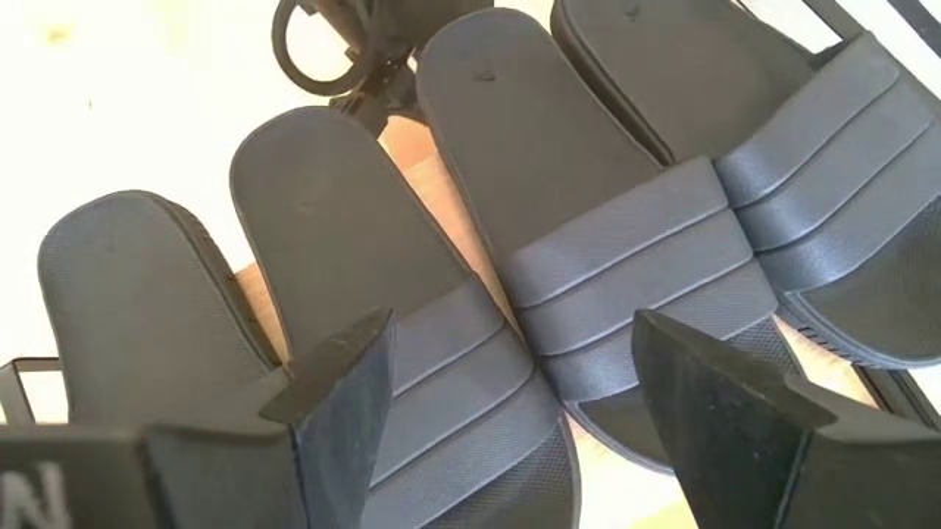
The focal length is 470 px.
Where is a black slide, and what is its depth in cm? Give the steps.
Location: (612, 234)
Opposite edges: (498, 275), (713, 171)
Apparent span = sqrt((713 - 498)^2 + (275 - 171)^2) = 239 px
Physical span: about 8.9 cm
Distance = focal length * physical span / apparent span = 470 * 8.9 / 239 = 17.5 cm
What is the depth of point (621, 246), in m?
0.172
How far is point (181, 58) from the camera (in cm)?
44.9
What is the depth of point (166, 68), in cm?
44.7
